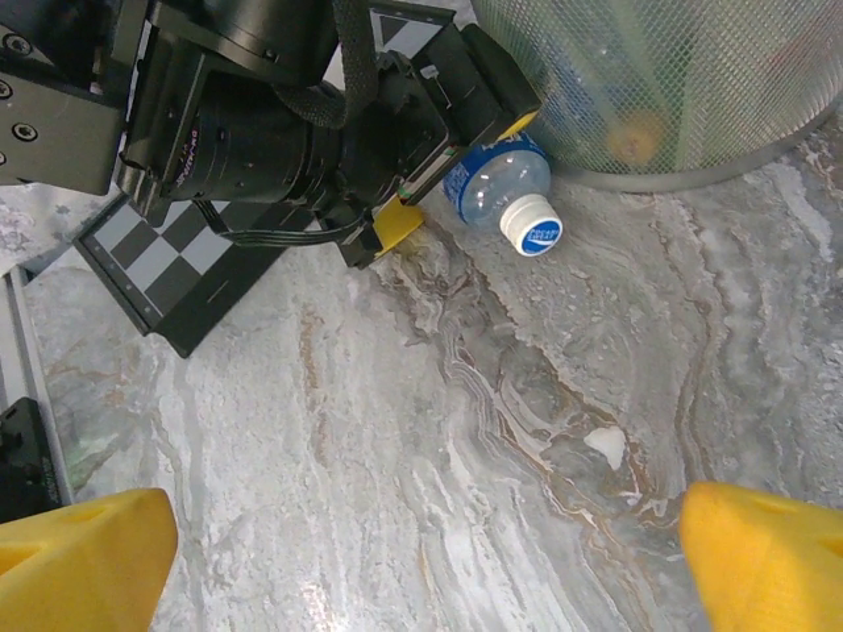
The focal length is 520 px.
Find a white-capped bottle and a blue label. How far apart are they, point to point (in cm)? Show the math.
White-capped bottle: pixel (498, 187), depth ≈ 29.6 cm
Blue label: pixel (545, 233), depth ≈ 29.4 cm
Offset in the image plane ≈ 3.8 cm
Depth offset = 29.6 - 29.4 = 0.2 cm
Straight-line distance = √(offset in the image plane² + depth offset²) = √(3.8² + 0.2²) = 3.8 cm
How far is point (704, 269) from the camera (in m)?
0.284
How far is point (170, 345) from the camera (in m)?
0.412
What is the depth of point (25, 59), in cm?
14.7
